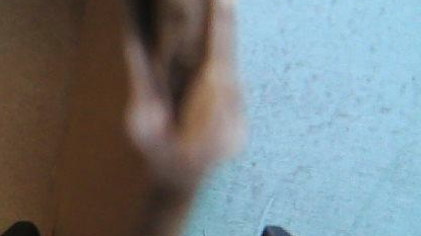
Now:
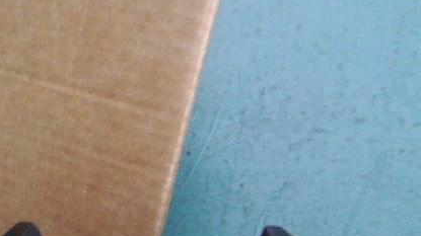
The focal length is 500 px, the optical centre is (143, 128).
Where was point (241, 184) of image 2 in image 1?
[253, 163]
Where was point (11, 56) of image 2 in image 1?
moved
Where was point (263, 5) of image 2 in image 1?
out of view
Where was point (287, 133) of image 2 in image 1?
[308, 113]
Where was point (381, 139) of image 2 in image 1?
[405, 131]
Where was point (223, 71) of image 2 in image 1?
[249, 39]
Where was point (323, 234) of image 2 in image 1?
[331, 224]
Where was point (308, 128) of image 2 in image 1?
[331, 110]
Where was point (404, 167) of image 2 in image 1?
out of view
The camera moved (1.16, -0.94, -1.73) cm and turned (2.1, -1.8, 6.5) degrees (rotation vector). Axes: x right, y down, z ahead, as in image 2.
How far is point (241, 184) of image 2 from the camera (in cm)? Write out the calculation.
Match in image 1: (253, 163)
Lens distortion: small
Without the rotation = (253, 163) rotated by (-2.1, 1.8, -6.5) degrees = (274, 168)
Parallax in x = 274 - 241 = 33 px
Pixels from centre = 274 - 143 = 131 px
Depth = (focal length * move right - pixels from centre * move ahead) / parallax = (500 * 1.16 - 131 * (-1.73)) / 33 = (580 - (-226.63)) / 33 = 806.63 / 33 = 24.4 cm
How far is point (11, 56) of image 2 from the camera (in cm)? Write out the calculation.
Match in image 1: it moved, so can't triangulate
Depth by eye: about 17.2 cm
